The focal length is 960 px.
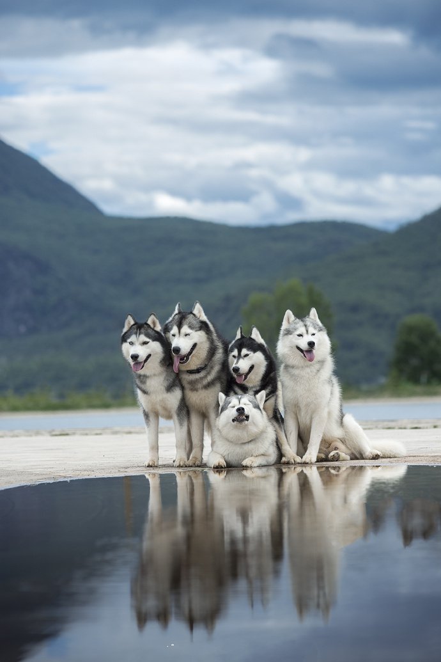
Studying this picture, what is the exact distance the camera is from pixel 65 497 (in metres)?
9.21

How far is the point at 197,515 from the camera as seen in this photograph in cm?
764

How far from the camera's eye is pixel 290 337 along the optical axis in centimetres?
1135

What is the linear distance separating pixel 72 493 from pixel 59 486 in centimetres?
74

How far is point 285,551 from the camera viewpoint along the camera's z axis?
603cm

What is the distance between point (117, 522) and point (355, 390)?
48095 mm

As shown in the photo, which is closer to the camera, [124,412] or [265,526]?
[265,526]

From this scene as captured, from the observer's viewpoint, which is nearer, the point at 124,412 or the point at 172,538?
the point at 172,538

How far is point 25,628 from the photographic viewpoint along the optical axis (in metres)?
4.57

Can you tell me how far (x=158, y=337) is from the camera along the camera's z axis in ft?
37.4

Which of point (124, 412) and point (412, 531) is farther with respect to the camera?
point (124, 412)

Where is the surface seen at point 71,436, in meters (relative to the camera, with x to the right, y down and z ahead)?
(-3.28, 2.32, 21.19)

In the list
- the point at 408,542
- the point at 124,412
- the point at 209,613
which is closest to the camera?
the point at 209,613

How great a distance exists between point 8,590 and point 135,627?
1.06 m

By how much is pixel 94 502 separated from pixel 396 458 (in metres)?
4.76

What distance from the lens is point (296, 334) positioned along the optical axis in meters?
11.3

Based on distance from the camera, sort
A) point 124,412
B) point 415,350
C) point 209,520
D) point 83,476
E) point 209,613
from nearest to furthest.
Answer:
point 209,613
point 209,520
point 83,476
point 124,412
point 415,350

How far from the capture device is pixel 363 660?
402 cm

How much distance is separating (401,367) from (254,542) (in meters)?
63.7

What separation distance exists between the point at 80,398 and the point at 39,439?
1196 inches

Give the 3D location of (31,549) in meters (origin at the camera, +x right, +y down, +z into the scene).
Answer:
(-1.28, 1.48, 6.55)

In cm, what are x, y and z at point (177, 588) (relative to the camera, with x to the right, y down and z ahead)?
(-23, 137, 515)

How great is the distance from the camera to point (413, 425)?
832 inches
